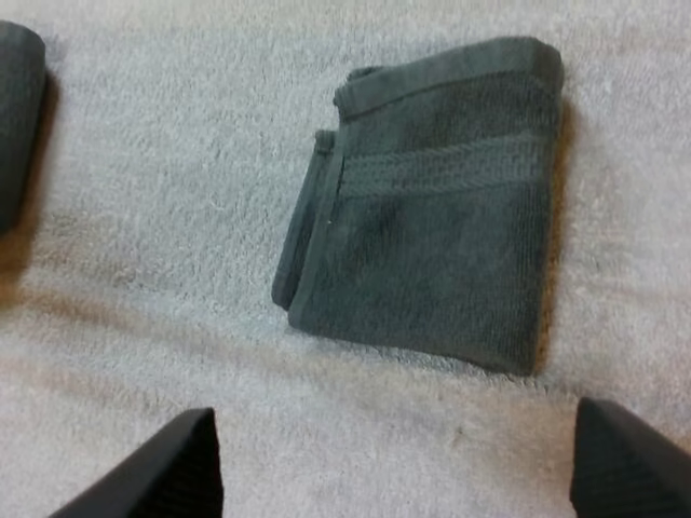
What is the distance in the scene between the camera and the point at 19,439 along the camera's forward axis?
0.443m

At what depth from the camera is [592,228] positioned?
339 mm

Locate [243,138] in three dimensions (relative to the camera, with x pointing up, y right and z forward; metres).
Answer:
(0.087, -0.073, 0.437)

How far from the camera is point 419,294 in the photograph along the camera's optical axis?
36.3 centimetres

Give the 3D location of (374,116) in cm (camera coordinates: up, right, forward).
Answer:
(9.4, 1.3, 40.2)

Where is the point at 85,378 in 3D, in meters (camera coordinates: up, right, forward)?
(-0.072, -0.177, 0.438)

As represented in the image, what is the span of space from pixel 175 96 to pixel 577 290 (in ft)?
0.997

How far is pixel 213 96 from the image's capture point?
0.454 m

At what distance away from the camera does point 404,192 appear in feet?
1.253

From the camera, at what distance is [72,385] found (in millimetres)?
440

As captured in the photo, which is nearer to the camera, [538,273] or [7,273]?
[538,273]

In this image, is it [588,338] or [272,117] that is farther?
[272,117]

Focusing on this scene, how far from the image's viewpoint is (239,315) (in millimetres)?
407

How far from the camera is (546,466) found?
323mm

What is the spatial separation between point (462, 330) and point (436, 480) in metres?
0.078

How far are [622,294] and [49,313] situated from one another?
372 mm

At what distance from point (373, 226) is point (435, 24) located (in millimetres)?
129

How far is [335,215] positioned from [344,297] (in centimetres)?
5.2

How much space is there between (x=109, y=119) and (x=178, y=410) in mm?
224

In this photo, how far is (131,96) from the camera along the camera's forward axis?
483 millimetres

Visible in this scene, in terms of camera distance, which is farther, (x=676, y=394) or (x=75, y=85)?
(x=75, y=85)
